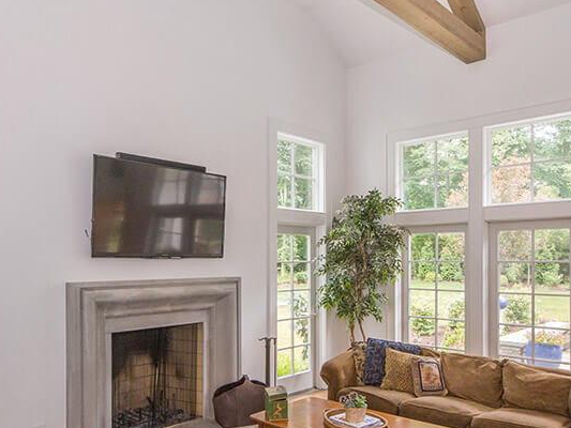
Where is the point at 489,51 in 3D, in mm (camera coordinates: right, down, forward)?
(1938, -1536, 5392)

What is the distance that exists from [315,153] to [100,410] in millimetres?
3654

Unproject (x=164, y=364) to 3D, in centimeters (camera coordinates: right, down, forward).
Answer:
(-106, 131, 432)

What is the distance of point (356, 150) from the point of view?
624 cm

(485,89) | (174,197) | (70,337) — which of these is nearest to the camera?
(70,337)

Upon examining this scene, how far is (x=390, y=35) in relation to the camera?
5.82 meters

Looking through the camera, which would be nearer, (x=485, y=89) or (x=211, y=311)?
(x=211, y=311)

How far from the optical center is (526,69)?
516 centimetres

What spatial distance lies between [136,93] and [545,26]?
3.70 metres

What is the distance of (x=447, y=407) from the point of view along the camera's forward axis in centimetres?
379

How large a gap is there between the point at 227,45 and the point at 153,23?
0.83 m

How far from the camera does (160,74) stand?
168 inches

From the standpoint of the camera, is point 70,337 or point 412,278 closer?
point 70,337

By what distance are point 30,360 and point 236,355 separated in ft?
6.14

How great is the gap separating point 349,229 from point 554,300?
6.44 ft

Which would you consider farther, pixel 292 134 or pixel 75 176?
pixel 292 134

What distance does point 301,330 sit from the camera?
5666 millimetres

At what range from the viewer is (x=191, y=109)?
4.49 meters

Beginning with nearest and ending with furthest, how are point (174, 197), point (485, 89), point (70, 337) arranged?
1. point (70, 337)
2. point (174, 197)
3. point (485, 89)

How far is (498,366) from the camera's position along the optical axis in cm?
408

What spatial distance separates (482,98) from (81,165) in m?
3.85

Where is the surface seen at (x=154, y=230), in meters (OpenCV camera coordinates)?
(-1.03, 0.14, 3.96)

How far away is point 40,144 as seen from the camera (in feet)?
11.2
